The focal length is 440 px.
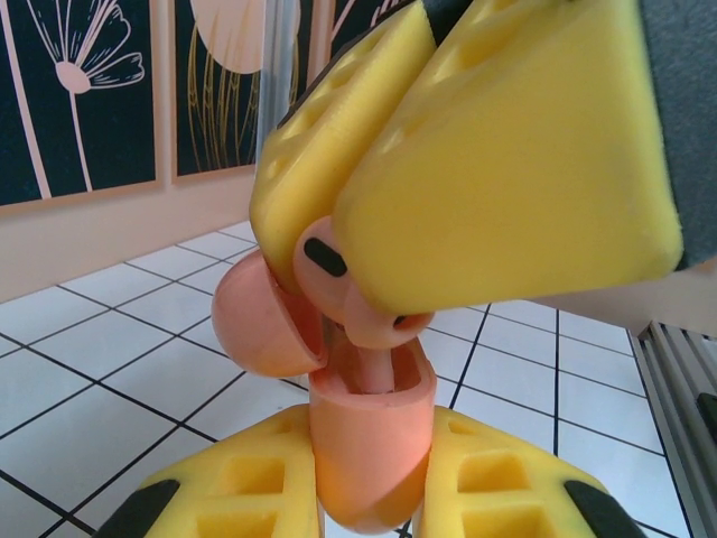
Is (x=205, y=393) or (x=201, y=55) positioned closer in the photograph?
(x=205, y=393)

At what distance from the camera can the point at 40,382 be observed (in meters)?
0.39

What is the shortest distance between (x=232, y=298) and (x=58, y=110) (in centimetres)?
57.7

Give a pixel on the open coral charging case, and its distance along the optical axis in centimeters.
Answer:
(370,433), 6.4 centimeters

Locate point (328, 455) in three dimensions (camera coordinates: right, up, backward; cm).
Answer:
(-0.4, -2.8, -6.8)

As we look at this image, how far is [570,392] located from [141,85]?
0.67 meters

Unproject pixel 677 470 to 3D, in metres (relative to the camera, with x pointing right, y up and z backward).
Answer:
(0.294, -0.182, -0.402)

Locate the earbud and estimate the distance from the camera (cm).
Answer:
(357, 296), 5.7 cm

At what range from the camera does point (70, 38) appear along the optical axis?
0.49 meters

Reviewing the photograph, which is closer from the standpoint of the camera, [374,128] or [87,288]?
[374,128]

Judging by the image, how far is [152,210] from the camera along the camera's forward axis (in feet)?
2.20

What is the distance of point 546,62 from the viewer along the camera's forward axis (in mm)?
43

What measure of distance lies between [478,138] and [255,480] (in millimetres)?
59

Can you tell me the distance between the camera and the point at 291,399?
1.383 ft

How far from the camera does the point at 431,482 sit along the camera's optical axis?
0.06 metres

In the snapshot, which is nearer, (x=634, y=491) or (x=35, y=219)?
(x=634, y=491)

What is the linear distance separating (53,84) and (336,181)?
0.57 meters

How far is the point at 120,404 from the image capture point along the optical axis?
0.39m

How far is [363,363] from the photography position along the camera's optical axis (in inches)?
2.80
